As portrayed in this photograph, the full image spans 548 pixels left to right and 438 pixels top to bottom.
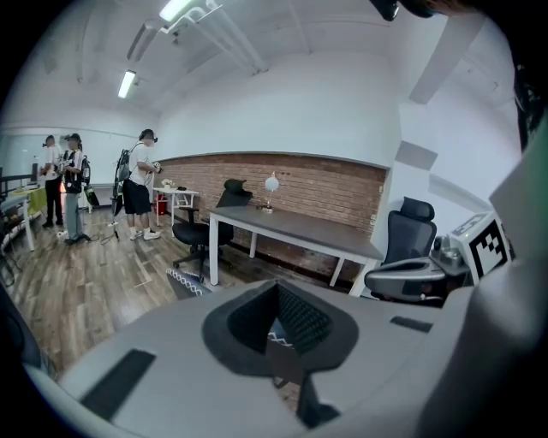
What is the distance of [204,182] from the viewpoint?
2.03 metres

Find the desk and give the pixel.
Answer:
(291,224)

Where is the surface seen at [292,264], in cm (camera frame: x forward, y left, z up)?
(156.8, -22.8, -58.7)

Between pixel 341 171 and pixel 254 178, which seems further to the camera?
pixel 254 178

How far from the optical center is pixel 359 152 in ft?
3.34

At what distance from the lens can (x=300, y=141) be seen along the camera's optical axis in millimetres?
1222

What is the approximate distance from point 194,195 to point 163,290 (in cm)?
178.6

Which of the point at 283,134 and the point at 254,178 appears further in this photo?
the point at 254,178

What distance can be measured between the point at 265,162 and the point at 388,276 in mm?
1648

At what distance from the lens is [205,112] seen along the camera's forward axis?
1.71 m

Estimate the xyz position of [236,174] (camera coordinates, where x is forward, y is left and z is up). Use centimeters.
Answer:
(174.1, 53.7, 63.7)

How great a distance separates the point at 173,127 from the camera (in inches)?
85.61

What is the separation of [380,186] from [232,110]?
7.026 feet

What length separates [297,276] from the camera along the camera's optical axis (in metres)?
1.47

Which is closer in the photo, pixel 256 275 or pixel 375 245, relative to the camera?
pixel 375 245

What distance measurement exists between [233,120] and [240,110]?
164mm

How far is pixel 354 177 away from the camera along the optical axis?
3.858 ft

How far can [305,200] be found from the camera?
1.42 m
